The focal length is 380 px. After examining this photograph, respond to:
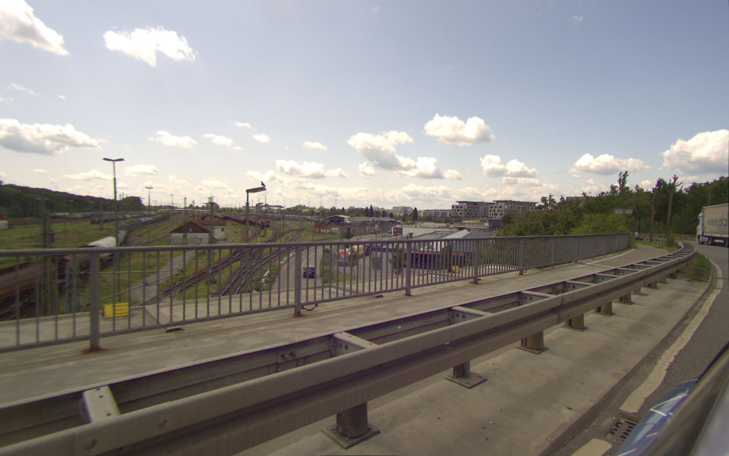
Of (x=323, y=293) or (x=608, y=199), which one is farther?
(x=608, y=199)

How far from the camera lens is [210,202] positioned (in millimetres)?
49351

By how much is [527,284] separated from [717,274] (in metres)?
9.20

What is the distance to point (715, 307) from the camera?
23.1 feet

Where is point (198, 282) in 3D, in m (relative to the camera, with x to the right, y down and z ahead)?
(-22.04, 7.79, 51.56)

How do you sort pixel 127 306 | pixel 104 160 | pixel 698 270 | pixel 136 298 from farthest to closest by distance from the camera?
pixel 136 298 > pixel 127 306 > pixel 104 160 > pixel 698 270

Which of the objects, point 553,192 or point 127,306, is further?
point 553,192

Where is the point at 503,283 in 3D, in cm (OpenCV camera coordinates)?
(323, 129, 846)

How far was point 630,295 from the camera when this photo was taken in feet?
22.5

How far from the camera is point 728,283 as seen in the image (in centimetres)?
1067

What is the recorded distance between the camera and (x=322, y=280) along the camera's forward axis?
52930mm

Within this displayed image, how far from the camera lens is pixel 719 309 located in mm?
6876

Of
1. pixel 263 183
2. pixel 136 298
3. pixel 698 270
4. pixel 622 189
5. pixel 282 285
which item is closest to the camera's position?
pixel 698 270

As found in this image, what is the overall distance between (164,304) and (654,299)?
41.4 metres

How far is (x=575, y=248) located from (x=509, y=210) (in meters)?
14.8

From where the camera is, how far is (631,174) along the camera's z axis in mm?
57794

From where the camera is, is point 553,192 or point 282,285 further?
point 553,192

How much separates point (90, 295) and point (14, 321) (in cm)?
594

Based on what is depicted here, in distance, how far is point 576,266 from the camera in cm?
1199

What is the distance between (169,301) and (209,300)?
4.02 meters

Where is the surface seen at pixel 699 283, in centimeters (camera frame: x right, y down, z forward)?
(883, 150, 979)

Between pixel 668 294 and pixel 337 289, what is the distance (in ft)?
122

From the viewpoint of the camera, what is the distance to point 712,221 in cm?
4092
